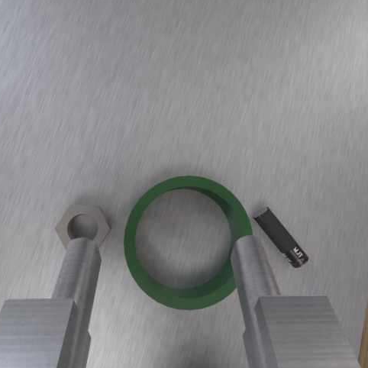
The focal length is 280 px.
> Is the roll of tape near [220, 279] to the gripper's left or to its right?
right
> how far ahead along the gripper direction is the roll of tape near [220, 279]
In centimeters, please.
2.8 cm
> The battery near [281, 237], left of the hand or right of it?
right
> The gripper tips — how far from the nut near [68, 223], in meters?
0.088 m
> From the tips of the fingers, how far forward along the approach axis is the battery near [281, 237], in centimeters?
5.2 cm
